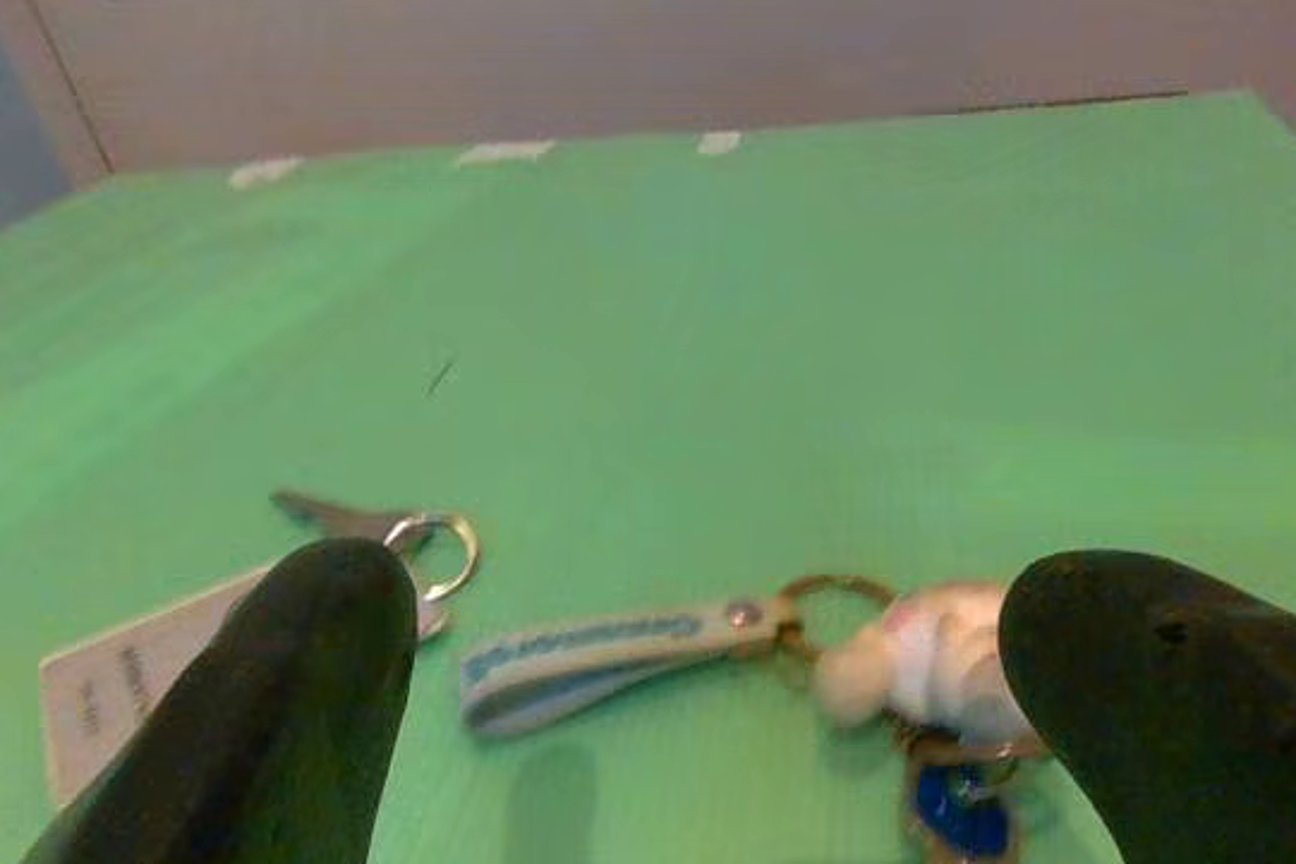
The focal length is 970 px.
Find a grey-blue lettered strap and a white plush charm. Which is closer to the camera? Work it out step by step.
Grey-blue lettered strap: pixel (533, 678), depth ≈ 17.2 cm
White plush charm: pixel (925, 661), depth ≈ 15.1 cm
Comparison: 15.1 < 17.2
Closer: white plush charm
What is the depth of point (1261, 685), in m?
0.069
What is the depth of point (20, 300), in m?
0.409
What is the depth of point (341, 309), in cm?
34.6
